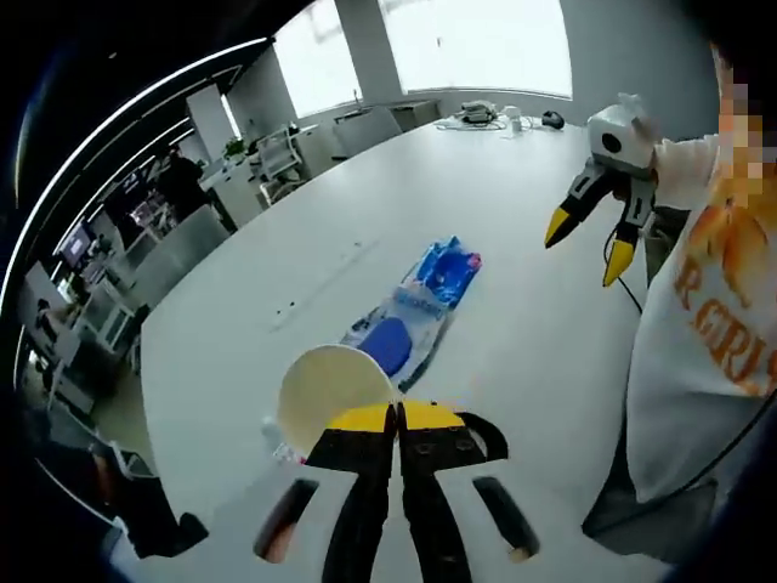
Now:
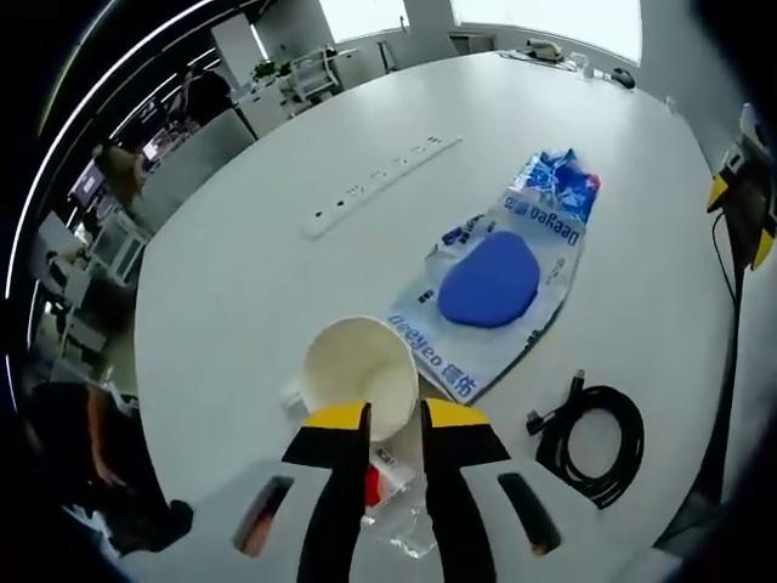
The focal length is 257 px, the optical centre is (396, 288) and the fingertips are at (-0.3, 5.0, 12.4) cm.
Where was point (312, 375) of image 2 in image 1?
[286, 406]
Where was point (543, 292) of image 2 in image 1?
[413, 355]
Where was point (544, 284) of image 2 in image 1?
[414, 350]
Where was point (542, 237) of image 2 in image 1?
[416, 317]
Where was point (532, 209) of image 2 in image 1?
[409, 299]
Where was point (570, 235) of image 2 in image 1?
[436, 312]
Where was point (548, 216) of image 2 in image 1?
[420, 302]
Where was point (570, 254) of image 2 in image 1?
[434, 327]
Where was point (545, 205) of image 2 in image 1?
[420, 294]
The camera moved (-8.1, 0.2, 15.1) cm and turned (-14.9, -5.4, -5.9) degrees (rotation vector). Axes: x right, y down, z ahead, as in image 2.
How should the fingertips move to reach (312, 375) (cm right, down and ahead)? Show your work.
Same point in image 1: (286, 406)
Lens distortion: too large to triangulate
Depth by eye ≈ 14.5 cm
Right of the camera ≈ -5.1 cm
Down from the camera ≈ 5.3 cm
From the fingertips = (right, down, depth) - fingertips = (-5.1, 5.3, 14.5) - (-0.3, 5.0, 12.4) = (-4.8, 0.3, 2.1) cm
Would the fingertips close on that exact spot? no
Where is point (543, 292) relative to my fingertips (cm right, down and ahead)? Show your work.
Same point in image 1: (413, 355)
Lens distortion: too large to triangulate
Depth by eye ≈ 20.5 cm
Right of the camera ≈ 13.3 cm
Down from the camera ≈ 0.3 cm
From the fingertips = (right, down, depth) - fingertips = (13.3, 0.3, 20.5) - (-0.3, 5.0, 12.4) = (13.6, -4.7, 8.1) cm
Would the fingertips close on that exact spot? no
